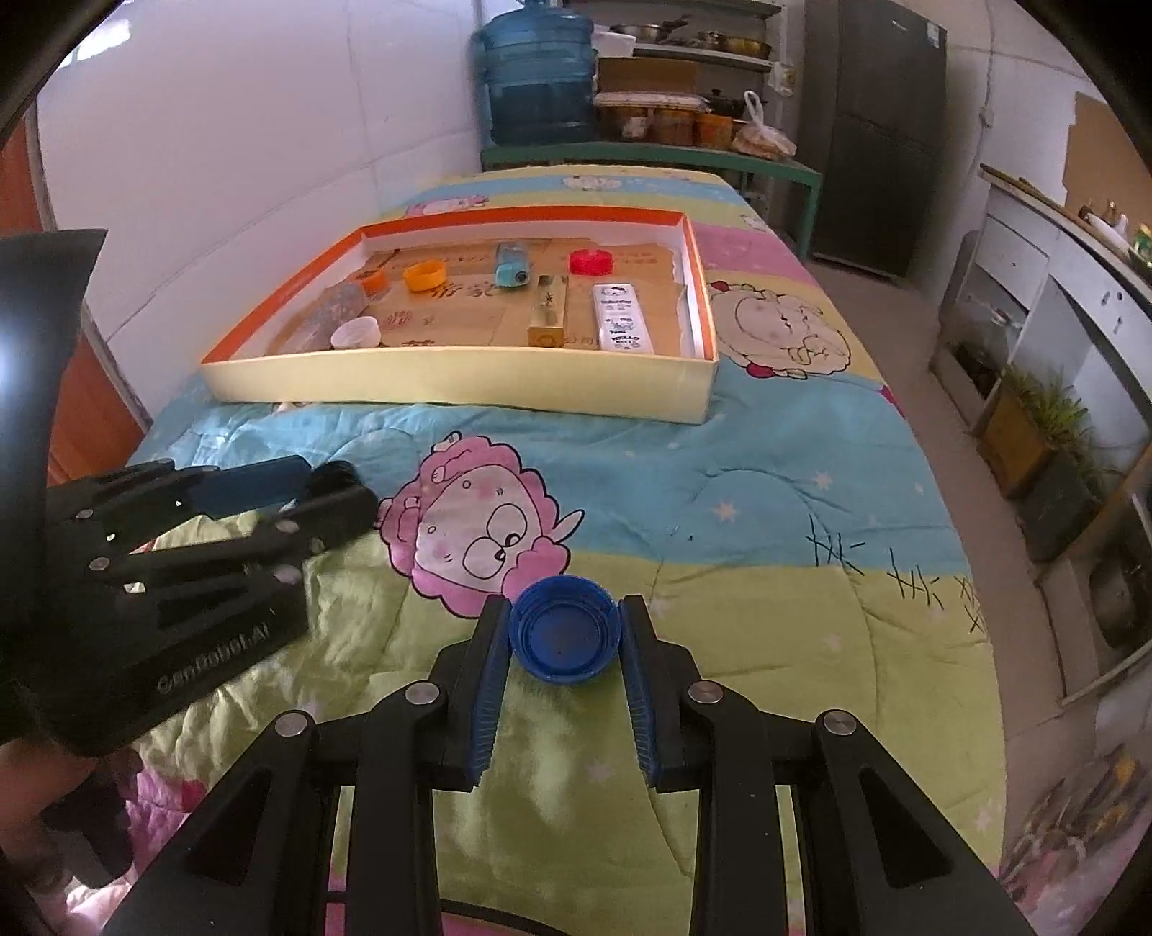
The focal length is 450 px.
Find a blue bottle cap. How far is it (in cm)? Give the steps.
Pixel: (566, 638)
Opposite edges: (562, 684), (567, 575)
Apparent size = √((567 − 562)² + (684 − 575)²) = 109 px
Real size ≈ 3.0 cm
Depth = focal length × real size / apparent size = 450 × 3.0 / 109 = 12.4 cm
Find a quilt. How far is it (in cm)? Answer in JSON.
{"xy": [721, 469], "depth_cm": 17.0}
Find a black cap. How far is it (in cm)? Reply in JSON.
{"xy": [337, 472], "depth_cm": 16.4}
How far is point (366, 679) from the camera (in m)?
0.122
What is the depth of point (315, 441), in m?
0.191
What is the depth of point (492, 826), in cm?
9.4
